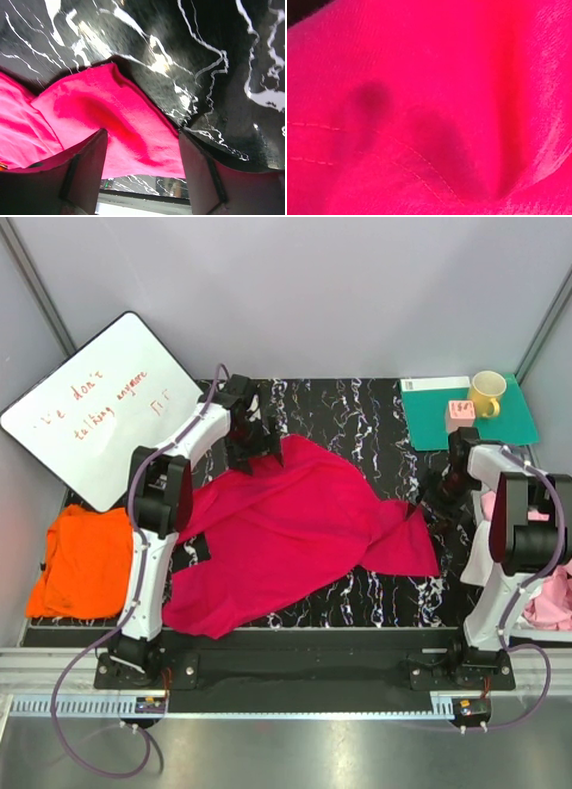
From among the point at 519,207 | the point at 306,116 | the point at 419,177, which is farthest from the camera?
the point at 519,207

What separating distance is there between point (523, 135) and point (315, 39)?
6.1cm

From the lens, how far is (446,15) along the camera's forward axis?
0.113 meters

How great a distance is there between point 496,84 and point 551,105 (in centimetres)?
1.6

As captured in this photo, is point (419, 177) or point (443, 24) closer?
point (443, 24)

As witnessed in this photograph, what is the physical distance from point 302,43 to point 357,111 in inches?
0.81

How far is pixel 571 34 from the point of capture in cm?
11.7

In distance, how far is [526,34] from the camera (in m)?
0.116

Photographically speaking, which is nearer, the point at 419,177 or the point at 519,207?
the point at 419,177

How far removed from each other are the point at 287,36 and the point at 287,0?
0.034 ft

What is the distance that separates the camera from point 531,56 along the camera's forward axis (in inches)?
4.61

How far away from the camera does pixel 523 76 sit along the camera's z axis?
118 mm

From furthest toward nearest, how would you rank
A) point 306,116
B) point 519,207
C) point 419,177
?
1. point 519,207
2. point 419,177
3. point 306,116

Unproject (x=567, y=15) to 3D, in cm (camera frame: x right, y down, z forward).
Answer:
(3.5, -2.3, 11.6)

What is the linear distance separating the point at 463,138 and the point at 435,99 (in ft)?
0.049

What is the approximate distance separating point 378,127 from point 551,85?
0.048 meters

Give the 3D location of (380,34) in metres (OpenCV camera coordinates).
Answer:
(-0.011, -0.016, 0.103)

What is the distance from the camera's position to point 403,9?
0.351 ft

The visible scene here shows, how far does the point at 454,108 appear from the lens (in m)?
0.113

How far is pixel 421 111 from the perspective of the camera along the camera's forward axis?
0.110m

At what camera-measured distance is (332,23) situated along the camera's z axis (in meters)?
0.104

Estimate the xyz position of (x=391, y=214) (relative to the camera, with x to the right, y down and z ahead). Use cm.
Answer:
(-1.4, 3.8, 15.0)
